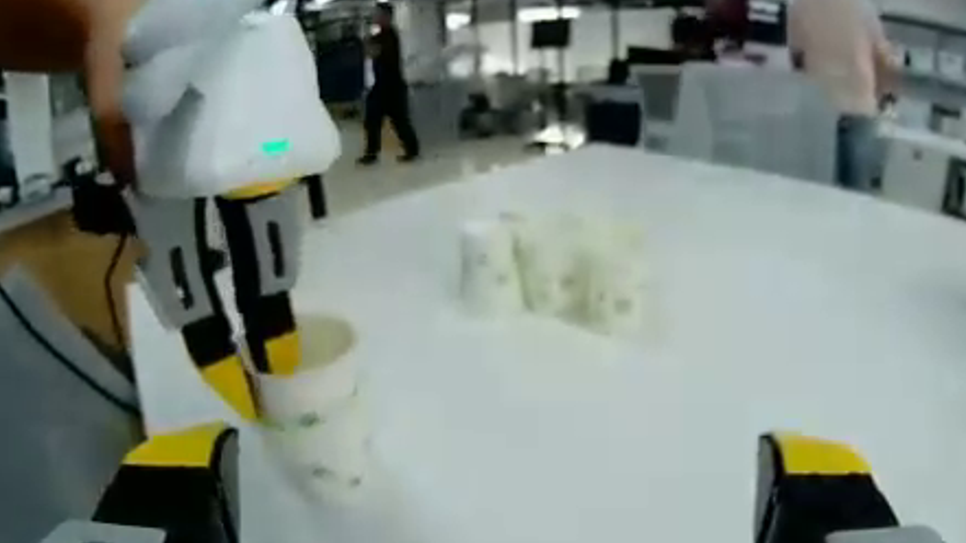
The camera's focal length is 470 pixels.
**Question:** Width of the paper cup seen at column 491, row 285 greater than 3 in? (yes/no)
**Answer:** No.

